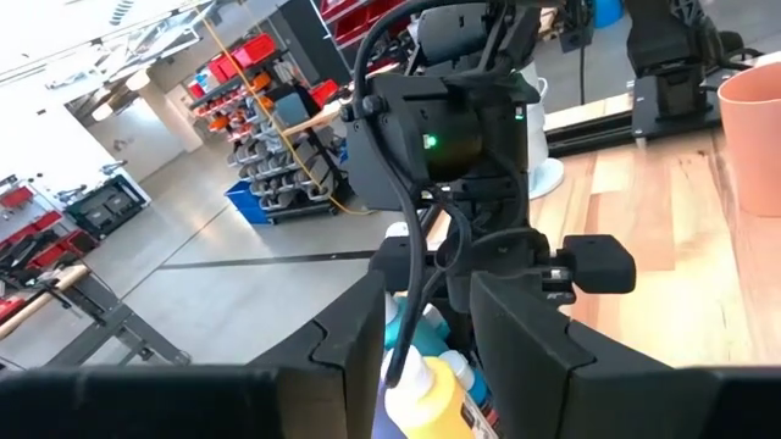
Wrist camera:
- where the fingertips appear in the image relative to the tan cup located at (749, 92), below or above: below
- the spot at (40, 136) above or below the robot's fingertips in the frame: above
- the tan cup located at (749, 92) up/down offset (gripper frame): up: 2 in
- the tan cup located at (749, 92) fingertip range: 17 in
